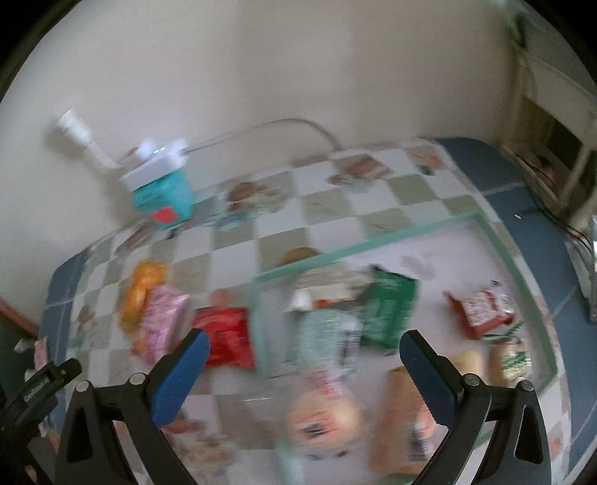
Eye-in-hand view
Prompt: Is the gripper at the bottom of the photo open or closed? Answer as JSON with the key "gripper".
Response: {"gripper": "open"}

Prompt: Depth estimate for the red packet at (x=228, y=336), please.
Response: about 0.195 meters

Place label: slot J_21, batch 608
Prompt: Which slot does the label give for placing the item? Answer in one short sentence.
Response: The label gives slot J_21.

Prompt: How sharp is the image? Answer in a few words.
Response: Soft and somewhat blurry

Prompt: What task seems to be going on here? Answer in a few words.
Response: Sorting packaged items into a tray

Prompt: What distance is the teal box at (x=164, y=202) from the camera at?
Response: about 0.294 meters

